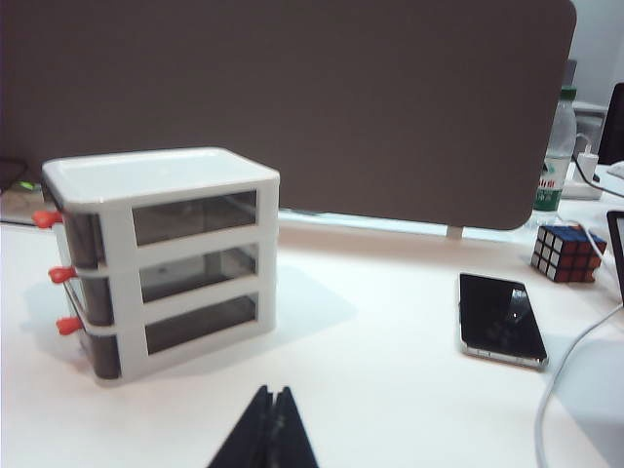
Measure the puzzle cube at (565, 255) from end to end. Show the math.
Actual span ~ 7.1 cm
Edges: (565, 225), (565, 282)
Apparent span = 282 - 225 = 57 px
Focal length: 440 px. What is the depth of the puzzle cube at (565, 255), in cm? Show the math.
Distance = focal length * actual span / apparent span = 440 * 7.1 / 57 = 54.8 cm
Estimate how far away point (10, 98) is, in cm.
70.9
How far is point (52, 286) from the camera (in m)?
0.492
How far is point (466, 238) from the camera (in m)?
0.682
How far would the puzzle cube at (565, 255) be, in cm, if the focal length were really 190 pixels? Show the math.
Distance = focal length * actual span / apparent span = 190 * 7.1 / 57 = 23.7 cm
